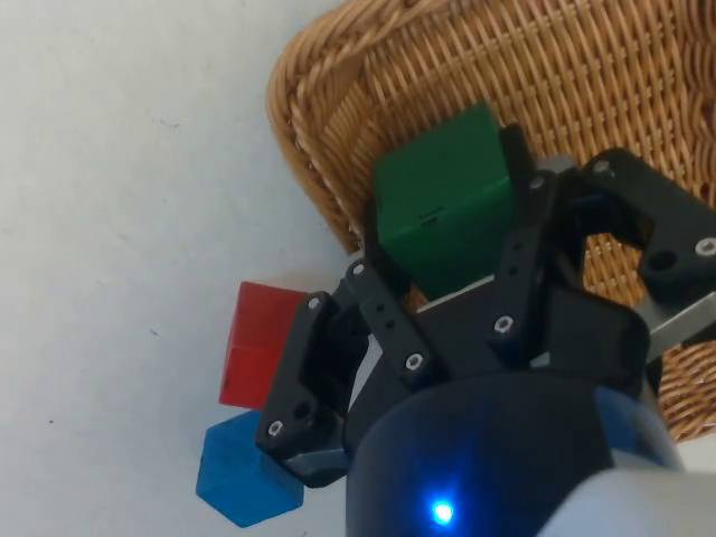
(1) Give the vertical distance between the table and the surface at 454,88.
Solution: It's 1.5 centimetres up.
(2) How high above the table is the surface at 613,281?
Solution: Its height is 1.5 centimetres.
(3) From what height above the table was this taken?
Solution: The camera is at 29.1 centimetres.
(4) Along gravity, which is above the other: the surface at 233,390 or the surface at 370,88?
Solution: The surface at 233,390 is higher.
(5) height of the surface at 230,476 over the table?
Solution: Its height is 4.6 centimetres.
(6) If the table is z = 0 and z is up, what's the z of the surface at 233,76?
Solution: It's 0.0 centimetres up.
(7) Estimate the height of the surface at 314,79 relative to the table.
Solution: It's 7.0 centimetres up.
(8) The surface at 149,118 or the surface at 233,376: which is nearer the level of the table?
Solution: The surface at 149,118 is lower.
